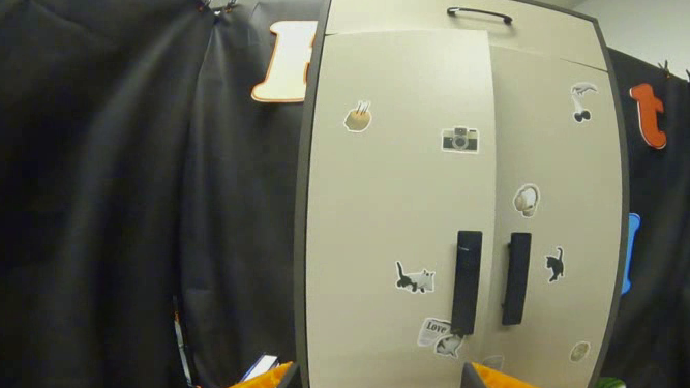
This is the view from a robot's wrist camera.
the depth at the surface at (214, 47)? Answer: 74.7 centimetres
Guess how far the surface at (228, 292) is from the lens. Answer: 69.5 centimetres
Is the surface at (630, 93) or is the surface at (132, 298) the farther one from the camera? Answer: the surface at (132, 298)
